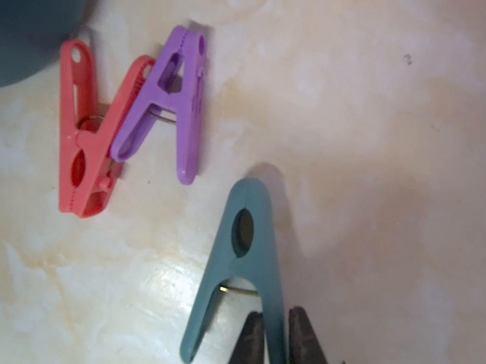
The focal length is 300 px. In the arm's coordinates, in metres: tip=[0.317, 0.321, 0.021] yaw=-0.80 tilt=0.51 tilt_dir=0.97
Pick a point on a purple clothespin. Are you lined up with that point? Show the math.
Purple clothespin: pixel (179, 97)
Spot straight below the gripper: (280, 332)
Offset right in the image ≈ -0.034 m
Offset up in the image ≈ 0.072 m
Image right, in the arm's axes = (cos(yaw), sin(yaw)) = (cos(-0.80), sin(-0.80)) = (0.697, -0.717)
Image up, in the arm's axes = (-sin(yaw), cos(yaw)) = (0.717, 0.697)
Move = offset right × image right + offset up × image up = -0.034 × (0.697, -0.717) + 0.072 × (0.717, 0.697) = (0.028, 0.075) m
Goal = tip + move = (0.317, 0.321) + (0.028, 0.075) = (0.345, 0.396) m
Length of the move = √(0.028² + 0.075²) = 0.080 m
Lined up (within 0.02 m)? 0.080 ≥ 0.02, so no
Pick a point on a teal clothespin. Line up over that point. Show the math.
Teal clothespin: pixel (248, 253)
Spot straight below the gripper: (280, 332)
Offset right in the image ≈ -0.010 m
Offset up in the image ≈ 0.024 m
Image right, in the arm's axes = (cos(yaw), sin(yaw)) = (cos(-0.80), sin(-0.80)) = (0.697, -0.717)
Image up, in the arm's axes = (-sin(yaw), cos(yaw)) = (0.717, 0.697)
Move = offset right × image right + offset up × image up = -0.010 × (0.697, -0.717) + 0.024 × (0.717, 0.697) = (0.010, 0.024) m
Goal = tip + move = (0.317, 0.321) + (0.010, 0.024) = (0.327, 0.345) m
Length of the move = √(0.010² + 0.024²) = 0.026 m
Lined up before moving (within 0.02 m)? 0.026 ≥ 0.02, so no
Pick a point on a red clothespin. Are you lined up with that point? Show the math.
Red clothespin: pixel (83, 134)
Spot straight below the gripper: (280, 332)
Offset right in the image ≈ -0.067 m
Offset up in the image ≈ 0.059 m
Image right, in the arm's axes = (cos(yaw), sin(yaw)) = (cos(-0.80), sin(-0.80)) = (0.697, -0.717)
Image up, in the arm's axes = (-sin(yaw), cos(yaw)) = (0.717, 0.697)
Move = offset right × image right + offset up × image up = -0.067 × (0.697, -0.717) + 0.059 × (0.717, 0.697) = (-0.004, 0.089) m
Goal = tip + move = (0.317, 0.321) + (-0.004, 0.089) = (0.313, 0.410) m
Length of the move = √((-0.004)² + 0.089²) = 0.089 m
Lined up (within 0.02 m)? 0.089 ≥ 0.02, so no
